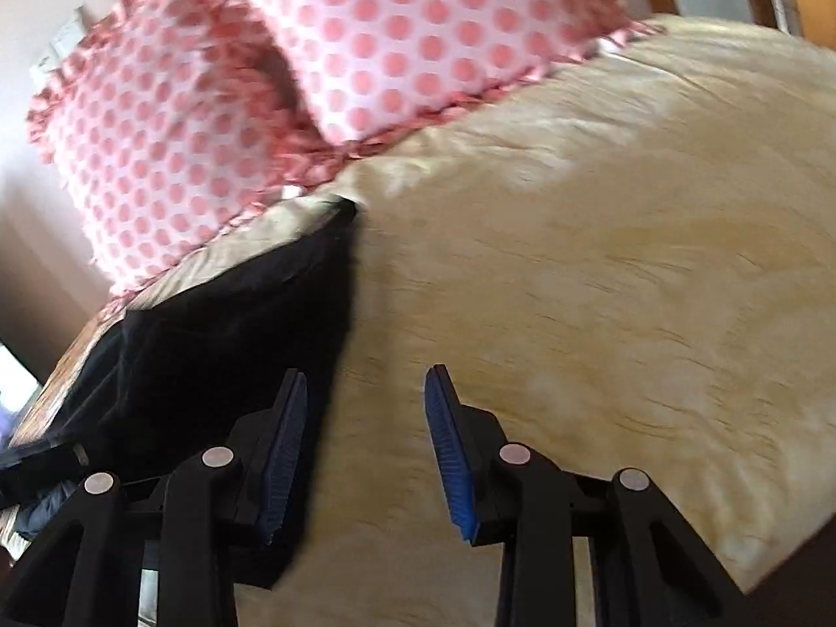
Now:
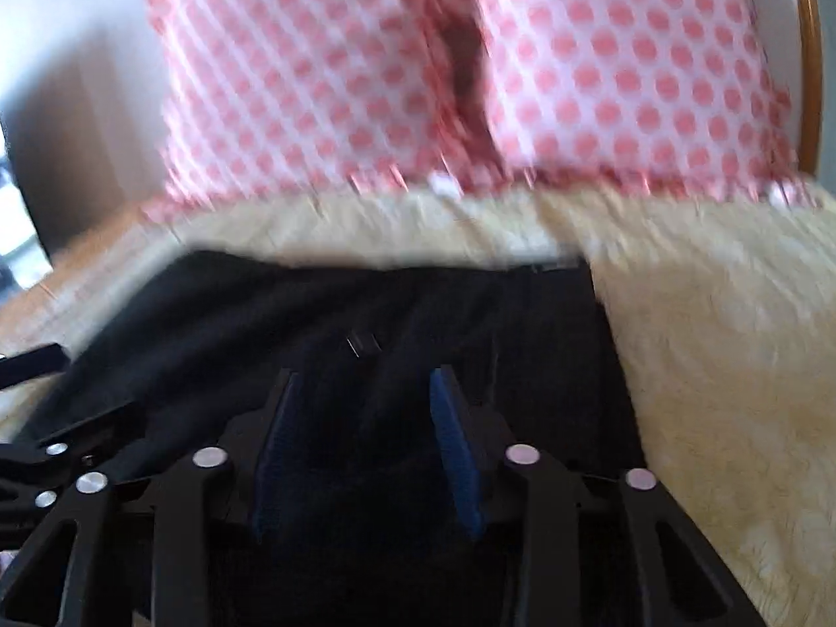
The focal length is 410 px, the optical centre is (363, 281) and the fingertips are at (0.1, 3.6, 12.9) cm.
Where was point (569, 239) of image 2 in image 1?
[375, 189]
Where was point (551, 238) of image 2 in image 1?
[360, 195]
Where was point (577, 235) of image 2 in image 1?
[383, 183]
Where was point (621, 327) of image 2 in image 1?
[393, 244]
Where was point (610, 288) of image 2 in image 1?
[395, 214]
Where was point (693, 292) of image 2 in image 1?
[484, 179]
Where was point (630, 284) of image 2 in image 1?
[418, 201]
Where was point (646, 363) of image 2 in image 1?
[417, 265]
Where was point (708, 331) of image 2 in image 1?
[497, 207]
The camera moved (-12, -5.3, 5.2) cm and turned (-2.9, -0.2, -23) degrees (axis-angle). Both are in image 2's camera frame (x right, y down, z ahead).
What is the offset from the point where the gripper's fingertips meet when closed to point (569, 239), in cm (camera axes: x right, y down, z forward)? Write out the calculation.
Match in image 1: (375, 189)
Lens distortion: too large to triangulate
Depth by eye ≈ 29.9 cm
Right of the camera ≈ 16.6 cm
Down from the camera ≈ -3.4 cm
Offset = (right, down, depth) - fingertips = (16.6, -3.4, 29.9) - (0.1, 3.6, 12.9) = (16.5, -7.0, 17.0) cm
Between the fingers? no
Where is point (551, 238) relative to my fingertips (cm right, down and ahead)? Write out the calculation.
Match in image 1: (360, 195)
Lens distortion: too large to triangulate
Depth by eye ≈ 30.5 cm
Right of the camera ≈ 15.3 cm
Down from the camera ≈ -3.4 cm
Offset = (right, down, depth) - fingertips = (15.3, -3.4, 30.5) - (0.1, 3.6, 12.9) = (15.2, -7.0, 17.6) cm
Between the fingers? no
